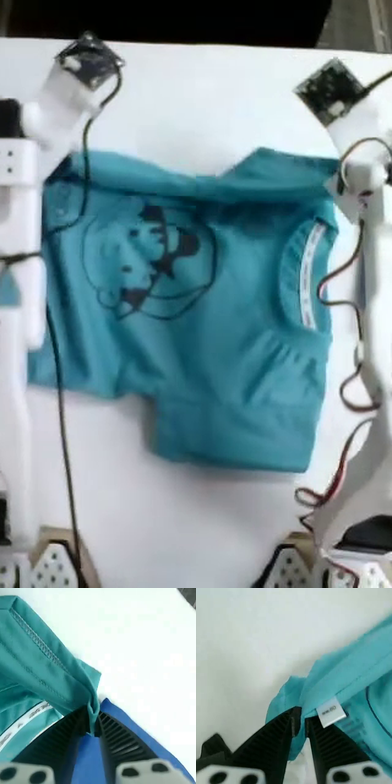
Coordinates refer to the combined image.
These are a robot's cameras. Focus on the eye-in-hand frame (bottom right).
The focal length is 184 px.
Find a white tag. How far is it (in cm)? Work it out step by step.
Position in the image: (330, 712)
Endpoints: (319, 717), (341, 706)
Size in the image = √((341 − 319)² + (717 − 706)²) = 25 px
True size ≈ 1.5 cm
Depth = focal length × true size ÷ size in the image = 184 × 1.5 ÷ 25 = 11.0 cm
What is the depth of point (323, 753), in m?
0.088
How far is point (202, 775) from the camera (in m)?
0.069
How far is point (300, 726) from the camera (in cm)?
12.2
